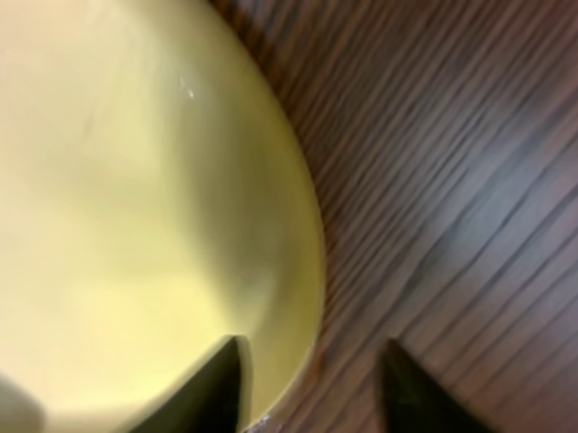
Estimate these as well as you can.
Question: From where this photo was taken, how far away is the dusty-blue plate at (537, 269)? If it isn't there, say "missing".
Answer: missing

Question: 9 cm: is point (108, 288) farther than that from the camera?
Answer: Yes.

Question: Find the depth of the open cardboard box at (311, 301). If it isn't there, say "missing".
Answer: missing

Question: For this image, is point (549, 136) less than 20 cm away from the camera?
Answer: Yes.

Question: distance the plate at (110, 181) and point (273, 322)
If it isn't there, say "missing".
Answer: 6.8 cm.

